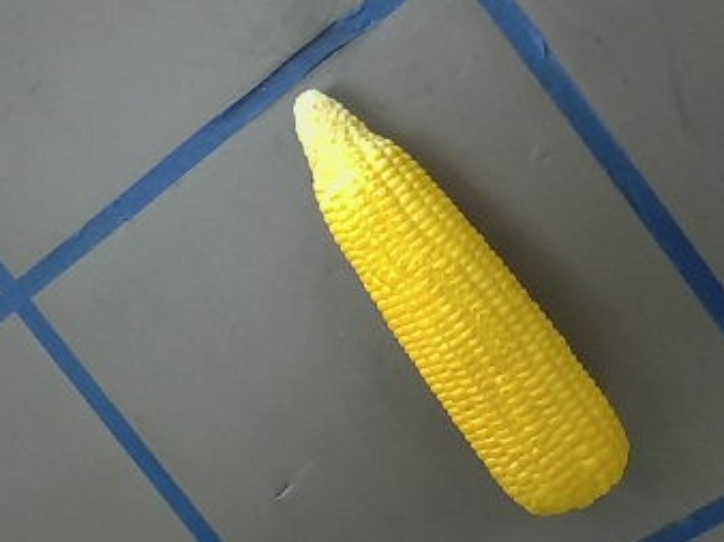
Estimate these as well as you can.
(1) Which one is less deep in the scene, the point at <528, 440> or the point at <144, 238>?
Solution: point at <528, 440>
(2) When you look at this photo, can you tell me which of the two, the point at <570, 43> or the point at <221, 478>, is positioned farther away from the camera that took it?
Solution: point at <221, 478>
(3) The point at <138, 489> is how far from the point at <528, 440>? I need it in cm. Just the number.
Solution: 18.7
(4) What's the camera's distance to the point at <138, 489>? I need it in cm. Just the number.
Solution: 44.5
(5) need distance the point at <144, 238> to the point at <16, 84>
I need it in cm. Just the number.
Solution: 8.3
